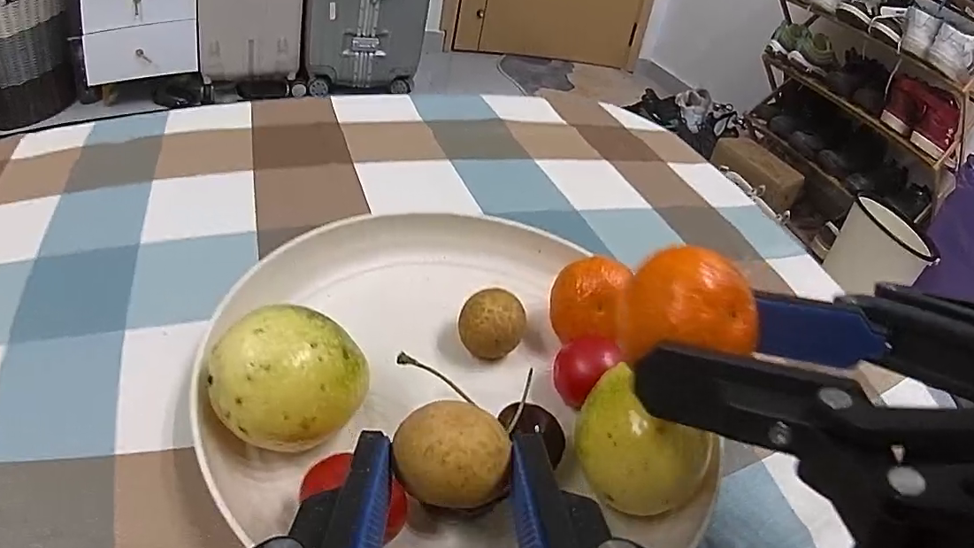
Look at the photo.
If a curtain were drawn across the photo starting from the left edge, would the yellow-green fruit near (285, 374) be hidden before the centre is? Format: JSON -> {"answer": "yes"}
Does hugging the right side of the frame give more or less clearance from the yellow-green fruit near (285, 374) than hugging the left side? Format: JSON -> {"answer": "more"}
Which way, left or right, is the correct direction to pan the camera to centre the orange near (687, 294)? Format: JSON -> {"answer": "right"}
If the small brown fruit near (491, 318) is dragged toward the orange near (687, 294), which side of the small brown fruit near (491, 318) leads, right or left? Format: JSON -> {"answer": "right"}
